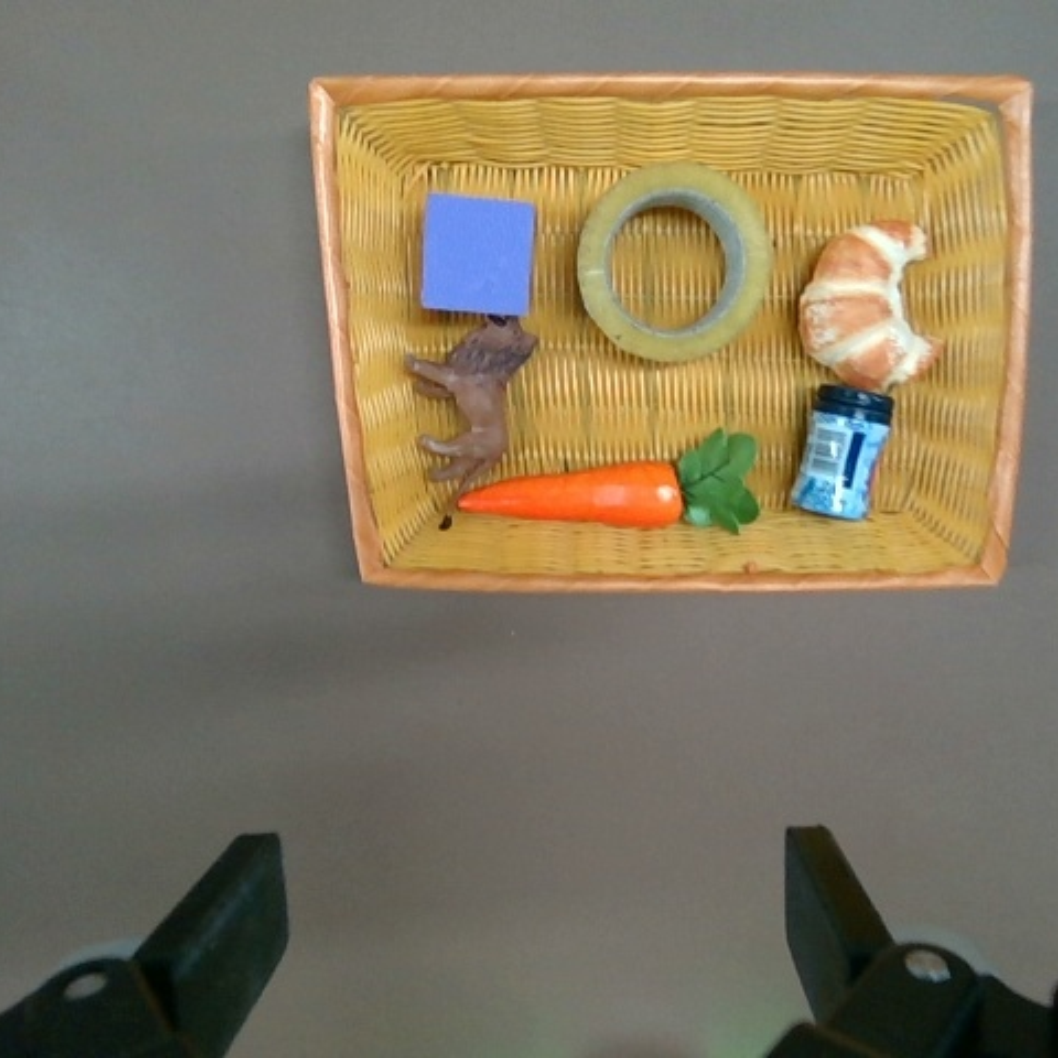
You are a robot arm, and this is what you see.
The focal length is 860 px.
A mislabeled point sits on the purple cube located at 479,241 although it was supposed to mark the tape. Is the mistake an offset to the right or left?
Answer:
left
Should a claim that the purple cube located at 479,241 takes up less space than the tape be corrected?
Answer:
no
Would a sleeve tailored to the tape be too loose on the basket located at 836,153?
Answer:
no
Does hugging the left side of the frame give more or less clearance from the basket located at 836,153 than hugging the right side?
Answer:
more
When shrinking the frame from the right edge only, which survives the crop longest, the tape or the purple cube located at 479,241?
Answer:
the purple cube
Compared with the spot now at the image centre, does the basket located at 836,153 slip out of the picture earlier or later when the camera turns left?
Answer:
earlier
